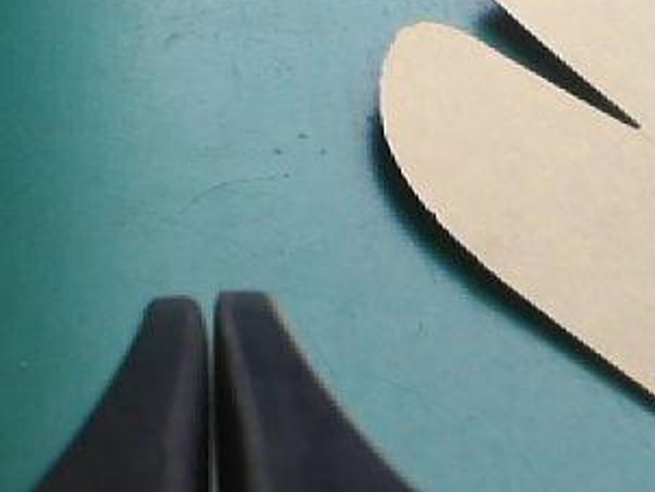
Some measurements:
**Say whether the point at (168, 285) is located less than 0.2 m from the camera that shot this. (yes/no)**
no

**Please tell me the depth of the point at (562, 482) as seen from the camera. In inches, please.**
Around 12.8 in.

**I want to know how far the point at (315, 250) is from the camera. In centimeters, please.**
Roughly 37.0 cm from the viewpoint.

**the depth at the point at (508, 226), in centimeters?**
Roughly 39.1 cm from the viewpoint.

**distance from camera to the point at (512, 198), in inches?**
Roughly 15.8 in.

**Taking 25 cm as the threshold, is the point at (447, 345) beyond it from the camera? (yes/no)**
yes

